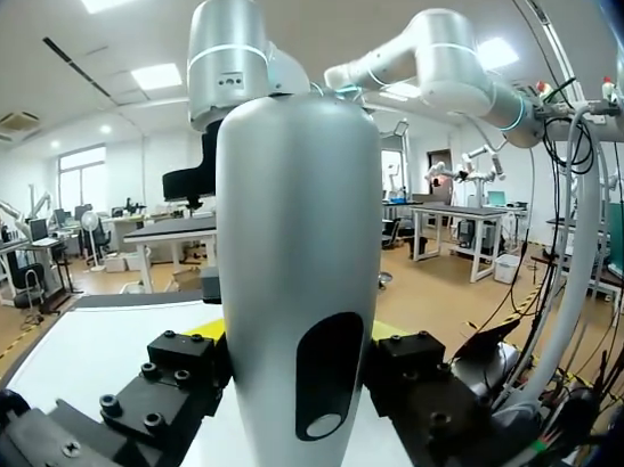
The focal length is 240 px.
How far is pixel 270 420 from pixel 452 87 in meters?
0.430

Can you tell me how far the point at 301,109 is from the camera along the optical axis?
61 mm

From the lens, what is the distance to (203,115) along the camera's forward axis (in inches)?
8.27

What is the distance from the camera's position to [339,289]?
0.070 metres

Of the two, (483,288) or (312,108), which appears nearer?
(312,108)

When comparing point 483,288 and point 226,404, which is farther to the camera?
point 483,288

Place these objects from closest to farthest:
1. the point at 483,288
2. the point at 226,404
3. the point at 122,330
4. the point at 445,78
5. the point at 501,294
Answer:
the point at 226,404, the point at 445,78, the point at 122,330, the point at 501,294, the point at 483,288

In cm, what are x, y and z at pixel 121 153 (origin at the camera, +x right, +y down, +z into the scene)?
(-409.5, -175.2, 379.7)

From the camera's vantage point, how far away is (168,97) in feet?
9.118

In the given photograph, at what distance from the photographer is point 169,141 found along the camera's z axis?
4.126m

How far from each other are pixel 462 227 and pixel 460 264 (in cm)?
65.3

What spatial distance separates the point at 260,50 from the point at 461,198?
5.971 m

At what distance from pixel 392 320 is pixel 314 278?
6.199 ft

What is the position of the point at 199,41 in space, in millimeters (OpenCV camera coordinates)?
(-130, -230, 194)

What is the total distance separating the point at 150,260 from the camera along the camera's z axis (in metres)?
3.135

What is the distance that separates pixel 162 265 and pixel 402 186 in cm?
447.4

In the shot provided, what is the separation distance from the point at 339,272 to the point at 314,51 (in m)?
3.056

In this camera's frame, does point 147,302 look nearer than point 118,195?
Yes

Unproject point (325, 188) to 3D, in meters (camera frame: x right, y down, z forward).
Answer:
(0.004, -0.012, 0.065)

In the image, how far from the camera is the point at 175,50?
5.572 ft

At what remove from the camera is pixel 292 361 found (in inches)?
2.78

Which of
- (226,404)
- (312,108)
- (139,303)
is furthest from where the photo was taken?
(139,303)

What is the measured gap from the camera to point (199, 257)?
3.412m
